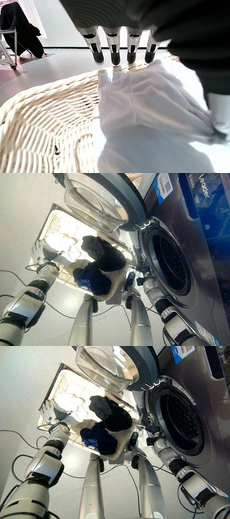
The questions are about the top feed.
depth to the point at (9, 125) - 117 millimeters.
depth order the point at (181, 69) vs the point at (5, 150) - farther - The point at (181, 69).
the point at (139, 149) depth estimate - 100 millimeters.
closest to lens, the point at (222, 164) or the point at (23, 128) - The point at (222, 164).
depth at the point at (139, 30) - 99 millimeters.
